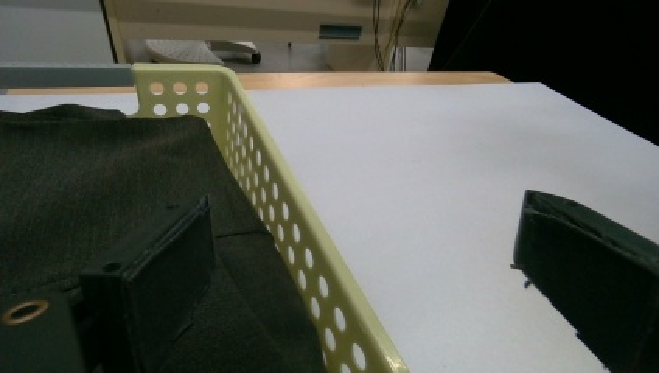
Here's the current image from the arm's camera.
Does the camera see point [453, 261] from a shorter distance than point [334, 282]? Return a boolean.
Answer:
False
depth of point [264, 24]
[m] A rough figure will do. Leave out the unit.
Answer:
1.37
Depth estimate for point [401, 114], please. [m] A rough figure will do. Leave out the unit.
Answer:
0.43
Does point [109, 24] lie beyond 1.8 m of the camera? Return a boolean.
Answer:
False
